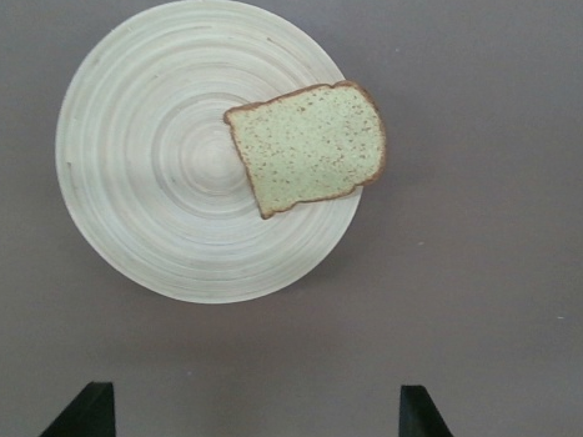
Euclidean distance the plate near column 155, row 155 to the bread near column 310, row 147 ... 159 mm.
depth of the bread near column 310, row 147 ... 467 mm.
more distant: the point at column 315, row 61 or the point at column 367, row 205 ... The point at column 367, row 205.
deeper object, the plate near column 155, row 155 vs the point at column 275, row 403 ... The point at column 275, row 403.
measured depth of the point at column 211, row 287 ... 522 mm.
camera-to-point at column 400, row 13 distance ... 479 mm.
